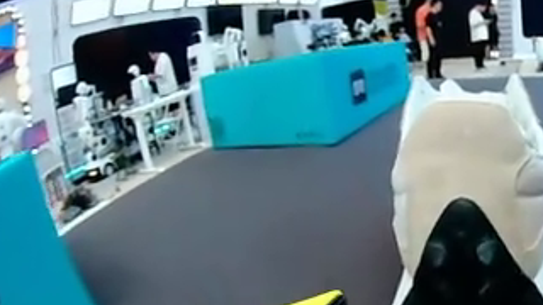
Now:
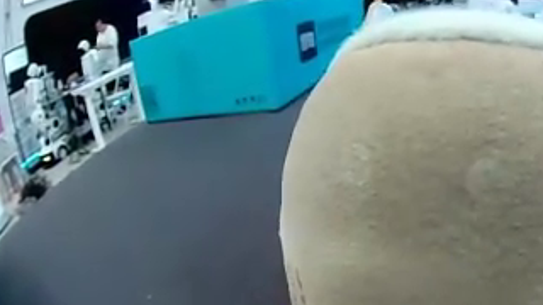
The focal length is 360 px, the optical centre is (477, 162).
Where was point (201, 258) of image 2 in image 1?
[272, 246]
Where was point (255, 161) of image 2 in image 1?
[314, 183]
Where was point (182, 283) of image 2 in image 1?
[256, 261]
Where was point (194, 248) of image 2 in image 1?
[266, 240]
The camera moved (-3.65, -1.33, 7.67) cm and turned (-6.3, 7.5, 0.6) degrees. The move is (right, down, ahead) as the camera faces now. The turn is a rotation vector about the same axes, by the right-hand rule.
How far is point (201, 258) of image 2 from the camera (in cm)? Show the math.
Same point in image 1: (272, 246)
Lens distortion: too large to triangulate
Depth ≈ 16.2 cm
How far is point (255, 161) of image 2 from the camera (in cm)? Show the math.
Same point in image 1: (314, 183)
Lens distortion: too large to triangulate
Depth ≈ 27.4 cm
